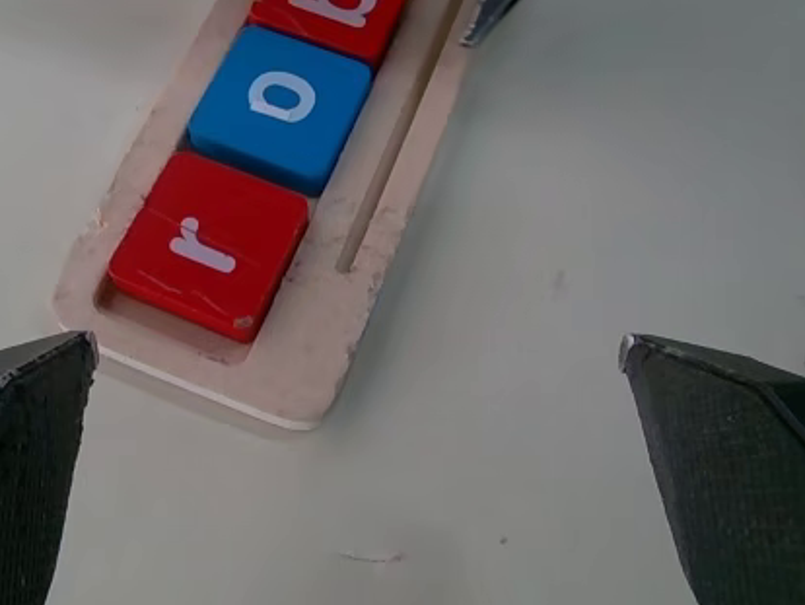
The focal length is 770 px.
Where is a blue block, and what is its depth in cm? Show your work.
Location: (277, 113)
Edge pixels: (212, 81), (346, 134)
Apparent size = √((346 − 212)² + (134 − 81)²) = 144 px
Real size ≈ 3.1 cm
Depth = focal length × real size / apparent size = 770 × 3.1 / 144 = 16.6 cm
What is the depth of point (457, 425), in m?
0.146
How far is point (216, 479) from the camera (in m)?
0.141
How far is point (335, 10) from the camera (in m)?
0.170
